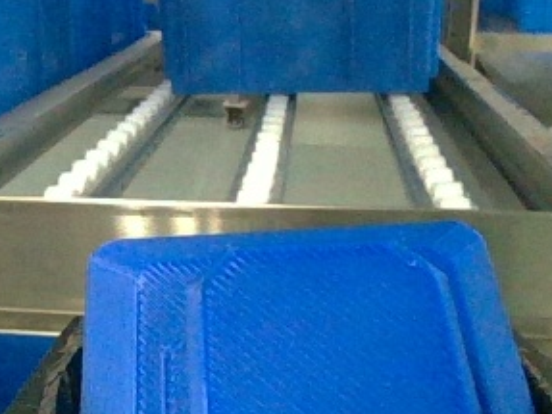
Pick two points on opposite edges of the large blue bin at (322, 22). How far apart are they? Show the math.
Physical size: about 32.0 cm
Opposite edges: (164, 29), (439, 17)
Apparent size = sqrt((439 - 164)^2 + (29 - 17)^2) = 275 px
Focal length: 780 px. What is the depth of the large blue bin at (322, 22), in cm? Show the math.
Distance from the camera = focal length * physical size / apparent size = 780 * 32.0 / 275 = 90.8 cm
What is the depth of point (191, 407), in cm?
6.6
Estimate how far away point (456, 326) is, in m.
0.071
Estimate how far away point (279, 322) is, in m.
0.070
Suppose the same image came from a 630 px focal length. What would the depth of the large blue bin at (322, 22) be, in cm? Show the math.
Distance from the camera = focal length * physical size / apparent size = 630 * 32.0 / 275 = 73.3 cm
